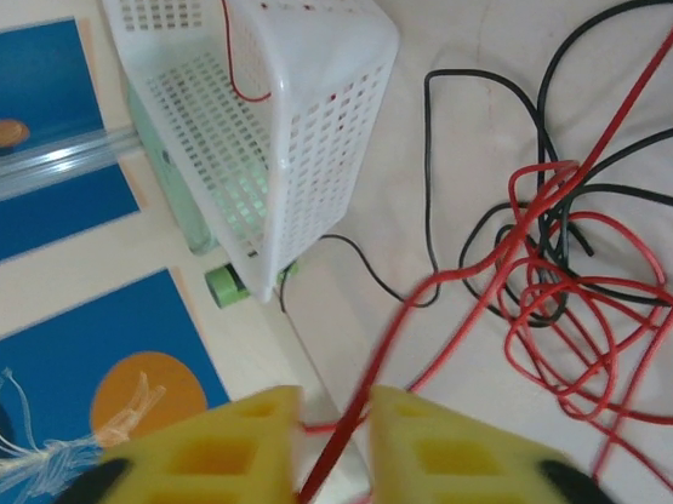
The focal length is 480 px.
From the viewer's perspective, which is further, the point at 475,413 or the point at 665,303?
the point at 475,413

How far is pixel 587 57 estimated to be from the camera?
0.192 meters

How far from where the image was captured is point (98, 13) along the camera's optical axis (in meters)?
0.563

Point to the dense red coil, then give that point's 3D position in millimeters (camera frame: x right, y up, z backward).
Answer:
(574, 313), at (125, -32, -252)

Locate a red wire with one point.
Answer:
(525,205)

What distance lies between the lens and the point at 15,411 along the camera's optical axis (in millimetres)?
655

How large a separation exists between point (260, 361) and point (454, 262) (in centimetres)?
52.5

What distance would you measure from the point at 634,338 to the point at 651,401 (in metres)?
0.037

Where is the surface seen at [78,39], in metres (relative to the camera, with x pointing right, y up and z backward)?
(-0.325, 0.268, -0.582)

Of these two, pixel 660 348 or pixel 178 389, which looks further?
pixel 178 389

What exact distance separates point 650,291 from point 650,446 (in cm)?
9.8

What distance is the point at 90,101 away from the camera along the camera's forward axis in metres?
0.696

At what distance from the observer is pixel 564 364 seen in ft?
0.903

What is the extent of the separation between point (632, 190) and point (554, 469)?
17.0 cm

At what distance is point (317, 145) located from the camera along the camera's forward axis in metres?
0.265

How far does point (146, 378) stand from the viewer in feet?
2.352

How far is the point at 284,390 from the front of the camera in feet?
0.288

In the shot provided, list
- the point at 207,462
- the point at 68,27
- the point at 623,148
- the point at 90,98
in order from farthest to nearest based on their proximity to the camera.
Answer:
1. the point at 90,98
2. the point at 68,27
3. the point at 623,148
4. the point at 207,462

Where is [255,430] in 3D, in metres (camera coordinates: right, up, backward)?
(-0.012, -0.027, -0.073)
